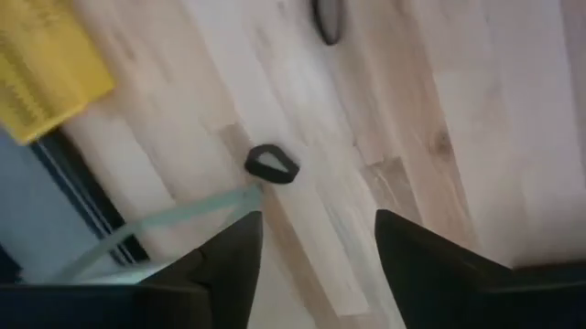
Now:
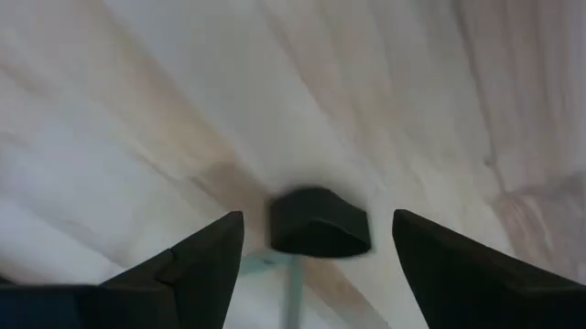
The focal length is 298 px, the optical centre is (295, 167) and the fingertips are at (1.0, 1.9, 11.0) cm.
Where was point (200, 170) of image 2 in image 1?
[222, 127]
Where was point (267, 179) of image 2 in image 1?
[251, 137]
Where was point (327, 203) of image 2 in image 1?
[276, 152]
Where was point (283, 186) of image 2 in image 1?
[257, 143]
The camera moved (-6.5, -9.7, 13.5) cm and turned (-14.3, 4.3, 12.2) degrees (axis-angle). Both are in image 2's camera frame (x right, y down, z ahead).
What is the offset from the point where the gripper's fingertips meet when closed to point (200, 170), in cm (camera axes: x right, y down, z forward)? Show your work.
Match in image 1: (222, 127)
Lens distortion: small
With the camera's turn undone = (222, 127) rotated by (14.3, -4.3, -12.2) degrees = (177, 66)
Shift in y = 66 - 170 = -104 px
Pixels from centre = 66 - 167 = -101 px
Depth = (focal length * move down - pixels from centre * move ahead) / shift = (298 * (-9.7) - (-101) * 13.5) / (-104) = (-2890.6 - (-1363.5)) / (-104) = -1527.1 / (-104) = 14.7 cm
Right of the camera = (x - centre x) * depth / focal length = (200 - 295) * 14.7 / 298 = -4.7 cm
Down from the camera = (y - centre y) * depth / focal length = (170 - 167) * 14.7 / 298 = 0.1 cm
From the fingertips = (right, down, depth) - fingertips = (-4.7, 0.1, 14.7) - (1.0, 1.9, 11.0) = (-5.7, -1.8, 3.7) cm
Between the fingers? no
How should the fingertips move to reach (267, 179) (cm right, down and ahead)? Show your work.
Match in image 1: (251, 137)
Lens distortion: small
With the camera's turn undone = (251, 137) rotated by (14.3, -4.3, -12.2) degrees = (211, 71)
Shift in y = 71 - 179 = -108 px
Pixels from centre = 71 - 167 = -96 px
Depth = (focal length * move down - pixels from centre * move ahead) / shift = (298 * (-9.7) - (-96) * 13.5) / (-108) = (-2890.6 - (-1296)) / (-108) = -1594.6 / (-108) = 14.8 cm
Right of the camera = (x - centre x) * depth / focal length = (267 - 295) * 14.8 / 298 = -1.4 cm
Down from the camera = (y - centre y) * depth / focal length = (179 - 167) * 14.8 / 298 = 0.6 cm
From the fingertips = (right, down, depth) - fingertips = (-1.4, 0.6, 14.8) - (1.0, 1.9, 11.0) = (-2.4, -1.3, 3.8) cm
Between the fingers? no
